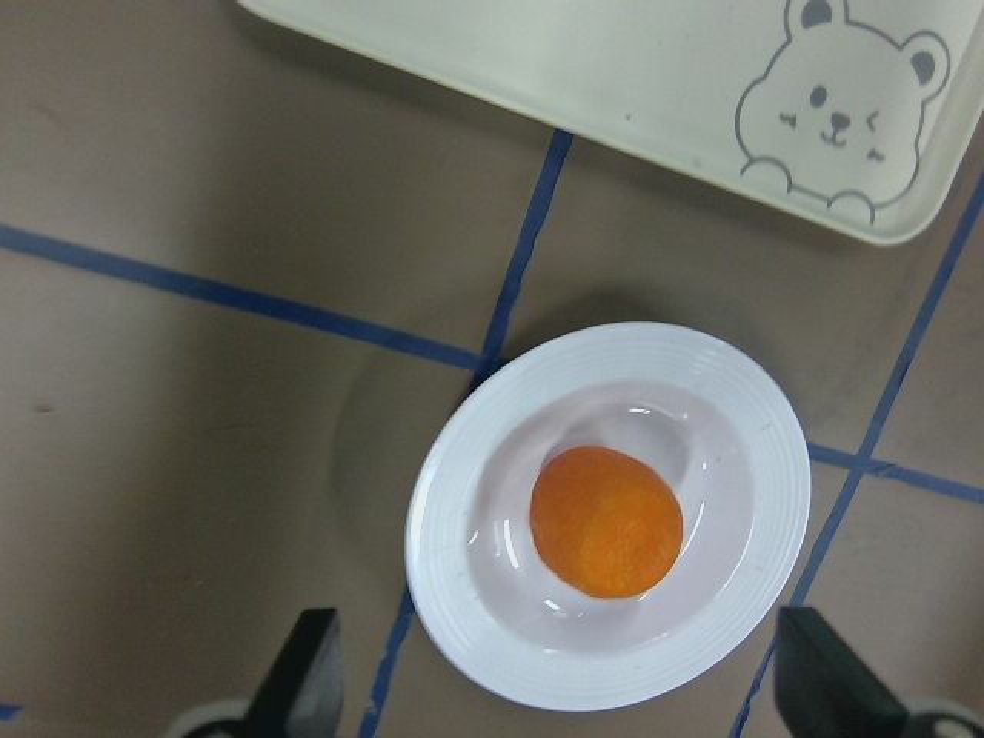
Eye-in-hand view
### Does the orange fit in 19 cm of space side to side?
yes

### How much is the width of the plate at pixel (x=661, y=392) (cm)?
It measures about 22.2 cm.

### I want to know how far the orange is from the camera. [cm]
The camera is 32.8 cm from the orange.

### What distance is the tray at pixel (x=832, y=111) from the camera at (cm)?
Its depth is about 36.5 cm.

